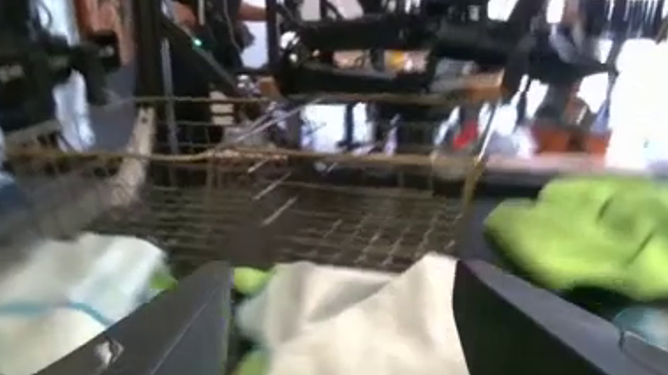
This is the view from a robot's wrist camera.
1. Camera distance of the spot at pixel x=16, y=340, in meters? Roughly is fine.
0.34 meters
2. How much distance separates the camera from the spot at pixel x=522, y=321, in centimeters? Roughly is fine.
8 centimeters
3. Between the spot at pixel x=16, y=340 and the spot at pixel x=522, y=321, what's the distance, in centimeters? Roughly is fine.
35 centimeters
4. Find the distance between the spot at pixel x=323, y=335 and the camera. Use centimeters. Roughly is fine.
36 centimeters
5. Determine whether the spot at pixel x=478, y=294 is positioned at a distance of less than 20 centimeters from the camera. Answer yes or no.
Yes
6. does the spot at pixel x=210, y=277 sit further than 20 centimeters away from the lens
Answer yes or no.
No
